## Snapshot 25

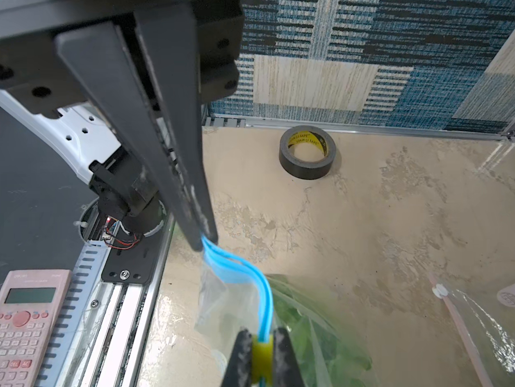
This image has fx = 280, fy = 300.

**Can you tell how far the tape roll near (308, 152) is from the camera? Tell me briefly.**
Approximately 55.5 centimetres.

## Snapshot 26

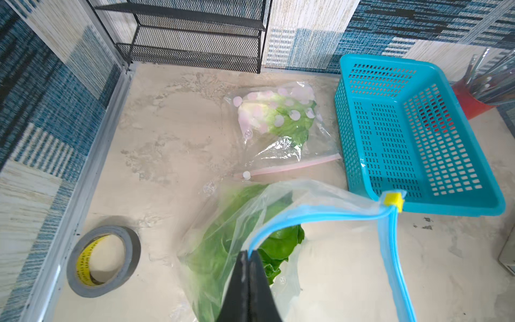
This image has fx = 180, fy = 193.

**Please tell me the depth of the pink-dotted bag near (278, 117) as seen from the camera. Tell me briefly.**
Approximately 39.3 centimetres.

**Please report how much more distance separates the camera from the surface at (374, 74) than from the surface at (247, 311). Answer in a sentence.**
The surface at (374, 74) is 41.8 centimetres farther back.

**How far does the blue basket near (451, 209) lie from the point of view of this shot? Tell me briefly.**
Somewhere near 31.5 centimetres.

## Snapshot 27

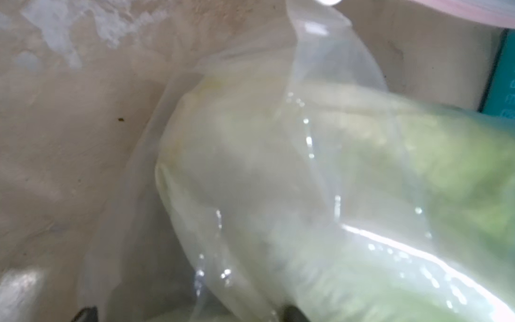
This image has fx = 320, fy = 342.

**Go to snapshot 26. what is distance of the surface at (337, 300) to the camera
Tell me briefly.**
Close to 33.8 centimetres.

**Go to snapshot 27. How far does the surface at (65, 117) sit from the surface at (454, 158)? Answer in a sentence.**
It's about 11.3 centimetres.

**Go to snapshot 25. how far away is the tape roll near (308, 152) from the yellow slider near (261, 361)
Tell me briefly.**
~49.5 centimetres

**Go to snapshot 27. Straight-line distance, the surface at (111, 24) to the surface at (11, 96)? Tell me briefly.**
Looks like 3.7 centimetres.

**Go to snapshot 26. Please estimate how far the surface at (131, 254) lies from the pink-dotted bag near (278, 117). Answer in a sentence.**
They're about 37.2 centimetres apart.

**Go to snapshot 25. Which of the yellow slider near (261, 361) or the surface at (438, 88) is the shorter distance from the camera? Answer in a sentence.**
The closer one is the yellow slider near (261, 361).

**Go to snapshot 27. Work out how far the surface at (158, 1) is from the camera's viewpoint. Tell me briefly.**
10.1 centimetres or so.

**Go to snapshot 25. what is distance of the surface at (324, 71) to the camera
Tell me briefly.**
58.1 centimetres or so.

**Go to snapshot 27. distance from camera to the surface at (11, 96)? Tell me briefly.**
Roughly 8.0 centimetres.

